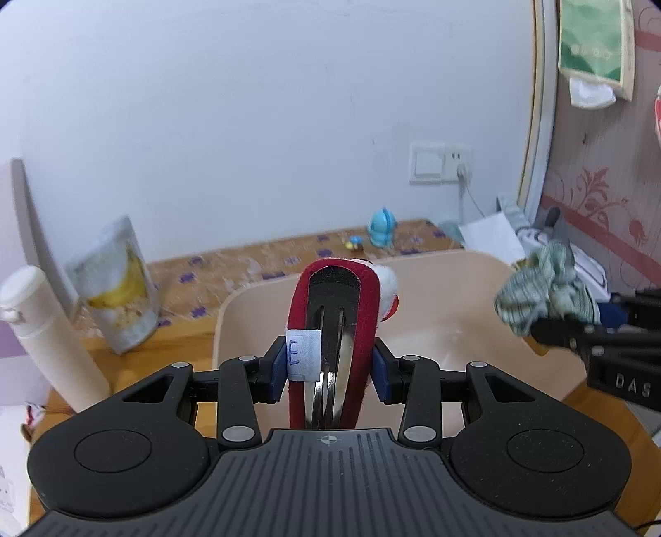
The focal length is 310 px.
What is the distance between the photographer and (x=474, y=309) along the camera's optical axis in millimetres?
346

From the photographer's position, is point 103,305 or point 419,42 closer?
point 103,305

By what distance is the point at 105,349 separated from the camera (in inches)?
13.65

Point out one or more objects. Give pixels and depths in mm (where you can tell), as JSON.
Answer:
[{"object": "beige plastic bin", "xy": [475, 269], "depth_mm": 328}, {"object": "white bottle", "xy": [46, 339]}, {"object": "scrunchie", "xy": [541, 293], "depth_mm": 153}, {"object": "banana snack pouch", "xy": [120, 289], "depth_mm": 333}, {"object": "red plush hair clip", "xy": [364, 314], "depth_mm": 127}]

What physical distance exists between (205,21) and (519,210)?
85.5cm

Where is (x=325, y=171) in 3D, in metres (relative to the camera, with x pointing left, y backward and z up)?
(0.006, -0.562, 0.187)

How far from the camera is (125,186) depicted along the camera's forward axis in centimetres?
45.0

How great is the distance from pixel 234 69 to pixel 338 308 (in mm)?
476

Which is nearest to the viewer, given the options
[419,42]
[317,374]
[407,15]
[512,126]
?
[317,374]

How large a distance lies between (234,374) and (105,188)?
1.775ft

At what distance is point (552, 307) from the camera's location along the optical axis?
148mm

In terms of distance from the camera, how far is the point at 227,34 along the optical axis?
37.3 cm

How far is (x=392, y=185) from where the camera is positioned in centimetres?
62.0

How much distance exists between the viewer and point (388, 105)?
0.525 meters

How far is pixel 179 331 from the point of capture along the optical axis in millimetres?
388

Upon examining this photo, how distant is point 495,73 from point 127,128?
0.779 metres

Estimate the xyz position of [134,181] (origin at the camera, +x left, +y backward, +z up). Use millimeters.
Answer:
(346, -453, 157)

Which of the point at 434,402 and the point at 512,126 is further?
the point at 512,126
